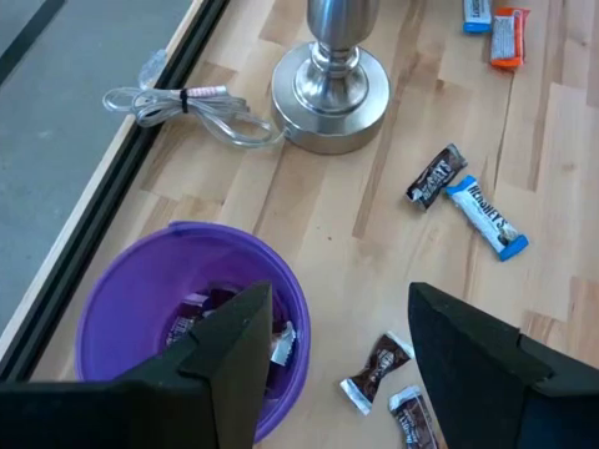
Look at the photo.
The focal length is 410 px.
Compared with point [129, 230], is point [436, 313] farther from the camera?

No

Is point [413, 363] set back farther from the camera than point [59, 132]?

No

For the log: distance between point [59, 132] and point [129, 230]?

1.238 metres

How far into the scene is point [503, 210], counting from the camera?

0.415 metres

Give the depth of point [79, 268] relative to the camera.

0.376 metres

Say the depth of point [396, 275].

0.388 metres

